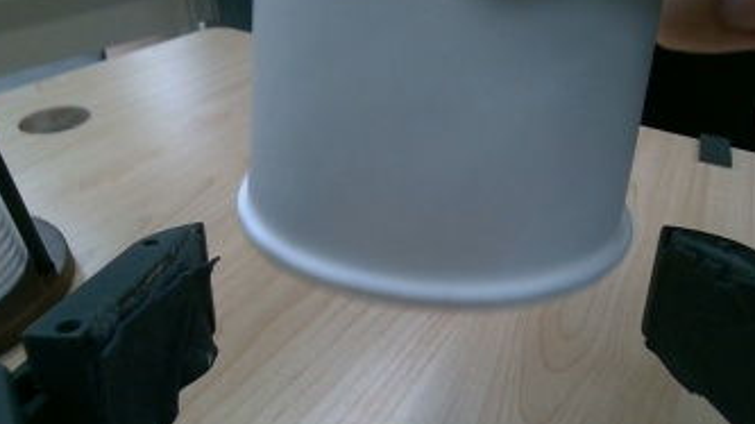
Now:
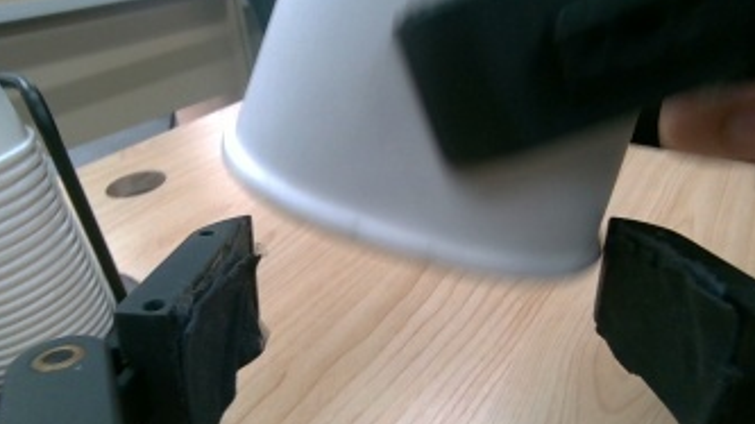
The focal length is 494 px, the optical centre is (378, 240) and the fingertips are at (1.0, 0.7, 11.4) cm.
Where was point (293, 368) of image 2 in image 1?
[230, 323]
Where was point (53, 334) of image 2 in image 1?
out of view
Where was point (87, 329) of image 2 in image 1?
out of view
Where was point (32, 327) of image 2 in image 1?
out of view
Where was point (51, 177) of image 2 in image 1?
out of view
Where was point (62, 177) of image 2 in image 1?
out of view
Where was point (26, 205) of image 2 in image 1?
out of view
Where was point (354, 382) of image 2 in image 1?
[296, 338]
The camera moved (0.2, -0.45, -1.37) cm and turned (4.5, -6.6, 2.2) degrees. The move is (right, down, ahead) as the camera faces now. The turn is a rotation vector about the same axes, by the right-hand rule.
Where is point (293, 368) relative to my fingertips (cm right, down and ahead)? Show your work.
In image 1: (230, 323)
Lens distortion: small
Corrected for the turn = (230, 323) rotated by (-4.5, 6.6, -2.2) degrees = (292, 365)
Parallax in y = 365 − 368 = -3 px, too small to triangulate
Depth by eye ≈ 23.3 cm
Right of the camera = (x − centre x) × depth / focal length = (293 − 378) × 23.3 / 494 = -4.0 cm
Down from the camera = (y − centre y) × depth / focal length = (368 − 240) × 23.3 / 494 = 6.0 cm
From the fingertips = (right, down, depth) − fingertips = (-4.0, 6.0, 23.3) − (1.0, 0.7, 11.4) = (-5.0, 5.3, 11.9) cm
Between the fingers? no
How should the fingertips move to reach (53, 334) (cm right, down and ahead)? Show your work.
In image 1: out of view, so can't triangulate
Depth by eye ≈ 21.6 cm
Right of the camera ≈ -14.4 cm
Down from the camera ≈ 4.1 cm
From the fingertips = (right, down, depth) − fingertips = (-14.4, 4.1, 21.6) − (1.0, 0.7, 11.4) = (-15.4, 3.4, 10.2) cm
Between the fingers? no
